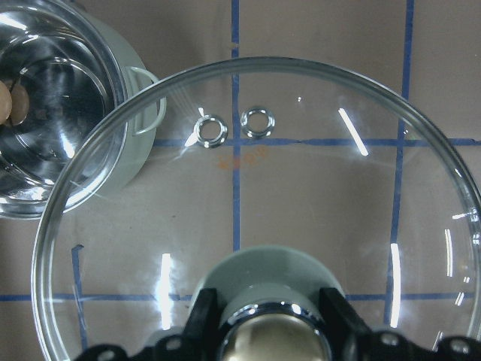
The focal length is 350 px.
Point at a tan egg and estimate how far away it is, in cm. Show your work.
Pixel: (5, 98)
Edges: (6, 86), (6, 121)
Span in the image = 121 - 86 = 35 px
True span: about 4.2 cm
Distance = focal length * true span / span in the image = 350 * 4.2 / 35 = 42.0 cm
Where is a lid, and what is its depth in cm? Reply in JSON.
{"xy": [294, 153], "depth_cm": 47.8}
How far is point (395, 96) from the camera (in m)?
0.180
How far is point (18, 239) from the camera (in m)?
0.518
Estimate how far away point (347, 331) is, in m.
0.117
